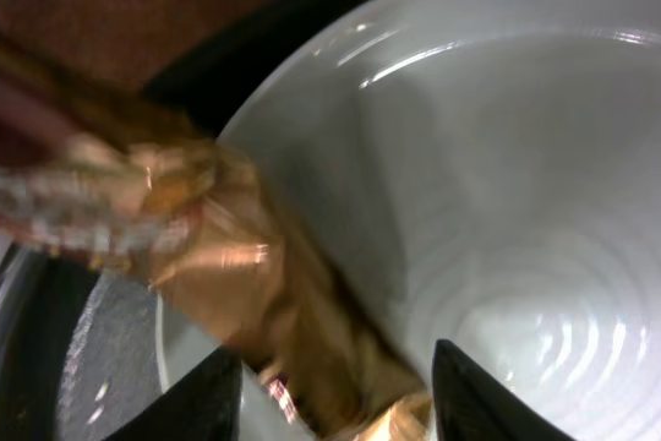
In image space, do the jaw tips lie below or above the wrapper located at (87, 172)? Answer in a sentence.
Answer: In the shot, the jaw tips are below the wrapper located at (87, 172).
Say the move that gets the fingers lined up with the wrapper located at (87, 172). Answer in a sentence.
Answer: The planar move that aligns the end effector with the wrapper located at (87, 172) is 0.04m left and 0.05m up.
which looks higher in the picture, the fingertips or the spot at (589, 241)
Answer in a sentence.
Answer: In the picture, the spot at (589, 241) appears higher than the fingertips.
